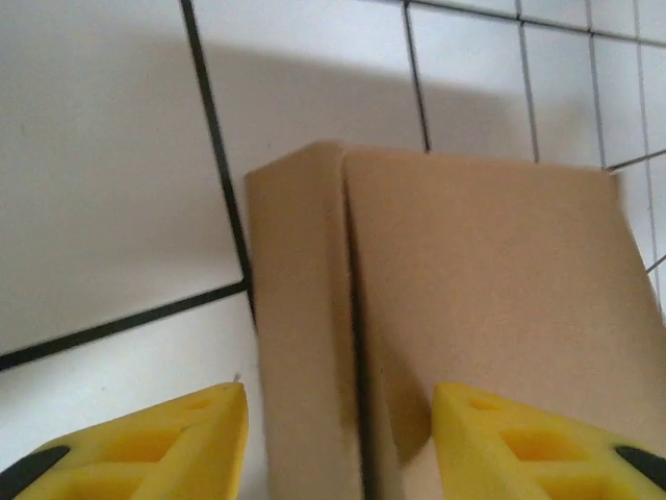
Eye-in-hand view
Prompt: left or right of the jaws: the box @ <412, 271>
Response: Right.

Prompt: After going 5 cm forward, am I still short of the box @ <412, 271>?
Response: No.

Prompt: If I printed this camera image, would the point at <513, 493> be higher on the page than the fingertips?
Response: No.

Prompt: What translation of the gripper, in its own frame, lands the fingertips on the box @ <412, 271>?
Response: Right 1.8 cm, up 2.3 cm, forward 2.0 cm.

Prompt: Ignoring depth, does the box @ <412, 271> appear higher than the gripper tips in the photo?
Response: Yes.

